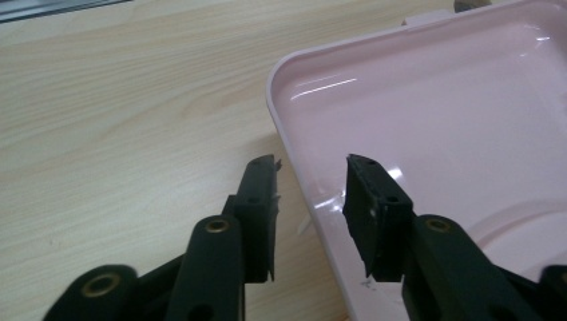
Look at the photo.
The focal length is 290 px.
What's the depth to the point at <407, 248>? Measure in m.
0.075 m

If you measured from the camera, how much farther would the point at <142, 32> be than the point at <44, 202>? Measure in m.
0.035 m

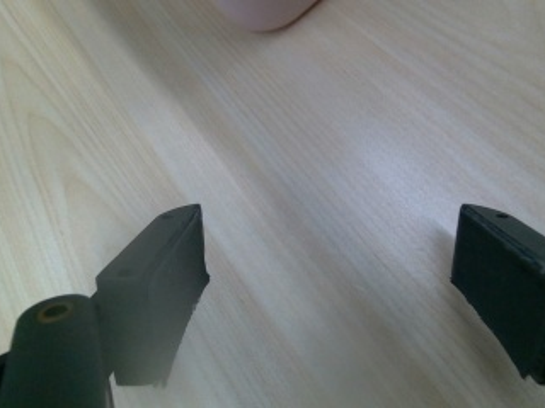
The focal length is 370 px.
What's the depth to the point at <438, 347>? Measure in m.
0.107 m

